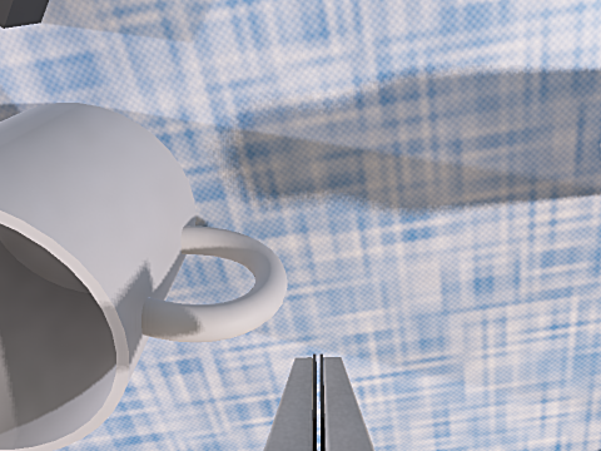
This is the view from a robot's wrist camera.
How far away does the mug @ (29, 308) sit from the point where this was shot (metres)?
0.185 m
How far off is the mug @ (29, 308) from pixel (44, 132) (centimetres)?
7.5 cm
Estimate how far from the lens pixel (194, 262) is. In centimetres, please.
20.0 cm
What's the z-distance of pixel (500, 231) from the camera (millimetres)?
192 mm
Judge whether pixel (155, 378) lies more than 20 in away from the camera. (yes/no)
no
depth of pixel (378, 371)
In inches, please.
8.8 in
